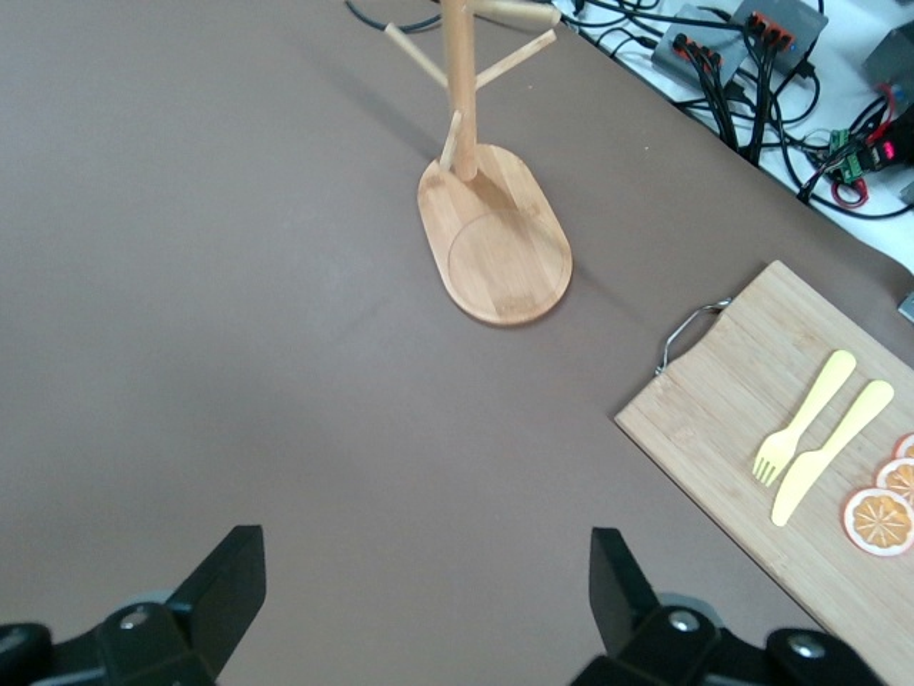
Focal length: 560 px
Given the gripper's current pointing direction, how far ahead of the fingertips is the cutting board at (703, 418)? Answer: Around 35.0 cm.
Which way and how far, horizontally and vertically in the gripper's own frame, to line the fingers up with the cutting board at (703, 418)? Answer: Right by 23.6 cm, then down by 3.3 cm.
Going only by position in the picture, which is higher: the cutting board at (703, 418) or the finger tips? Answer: The cutting board at (703, 418).
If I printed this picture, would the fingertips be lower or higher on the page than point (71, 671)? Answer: Higher.
